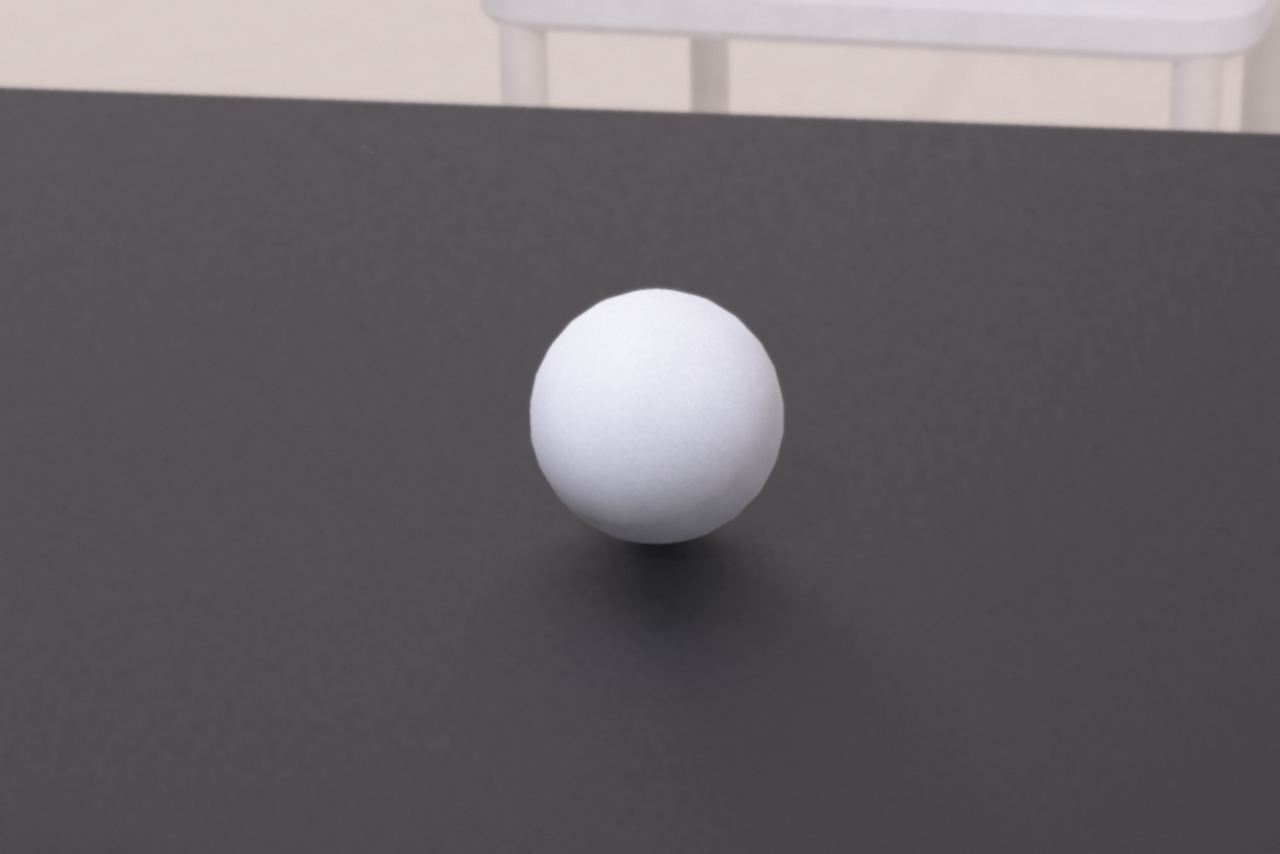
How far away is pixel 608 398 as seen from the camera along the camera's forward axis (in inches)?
18.47

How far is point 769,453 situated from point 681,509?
0.018 m

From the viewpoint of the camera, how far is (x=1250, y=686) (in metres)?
0.437

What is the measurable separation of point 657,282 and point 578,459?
157 millimetres

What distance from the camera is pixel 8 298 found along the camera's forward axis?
625 millimetres

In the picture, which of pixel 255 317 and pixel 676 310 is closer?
pixel 676 310

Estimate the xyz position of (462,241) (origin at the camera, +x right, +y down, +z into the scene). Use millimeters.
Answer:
(-40, -42, 656)

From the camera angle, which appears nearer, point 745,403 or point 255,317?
point 745,403

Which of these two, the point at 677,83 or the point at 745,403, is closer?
the point at 745,403

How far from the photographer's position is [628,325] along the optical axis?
47.4 centimetres

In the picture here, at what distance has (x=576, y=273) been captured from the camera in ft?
2.074

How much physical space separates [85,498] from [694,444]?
0.119 m

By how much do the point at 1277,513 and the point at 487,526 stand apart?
13.6 cm

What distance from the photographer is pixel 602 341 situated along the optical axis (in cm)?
47.4

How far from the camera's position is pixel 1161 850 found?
1.283 ft

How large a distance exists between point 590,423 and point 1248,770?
12.2cm

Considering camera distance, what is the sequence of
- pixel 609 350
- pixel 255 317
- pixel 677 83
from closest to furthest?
pixel 609 350
pixel 255 317
pixel 677 83

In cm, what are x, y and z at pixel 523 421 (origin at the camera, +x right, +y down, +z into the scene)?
(-2.2, -0.1, 54.8)

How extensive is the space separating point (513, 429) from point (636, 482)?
0.256 feet

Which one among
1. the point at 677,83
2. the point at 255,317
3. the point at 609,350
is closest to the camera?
the point at 609,350

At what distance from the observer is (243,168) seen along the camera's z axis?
28.22 inches

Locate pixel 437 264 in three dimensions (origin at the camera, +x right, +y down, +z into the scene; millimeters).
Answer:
(-45, -36, 640)

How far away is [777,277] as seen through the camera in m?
0.626
